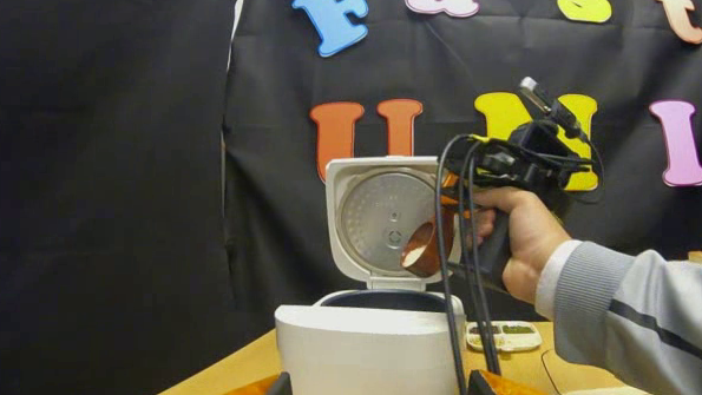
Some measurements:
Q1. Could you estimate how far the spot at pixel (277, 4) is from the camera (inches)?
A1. 43.7 in

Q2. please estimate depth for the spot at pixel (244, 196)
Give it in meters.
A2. 1.090 m

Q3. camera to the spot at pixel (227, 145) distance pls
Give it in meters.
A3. 1.108 m

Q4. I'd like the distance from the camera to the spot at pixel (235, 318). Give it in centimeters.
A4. 107.2 cm

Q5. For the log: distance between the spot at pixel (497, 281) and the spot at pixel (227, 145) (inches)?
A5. 38.3 in

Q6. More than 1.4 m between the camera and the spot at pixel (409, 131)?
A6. no

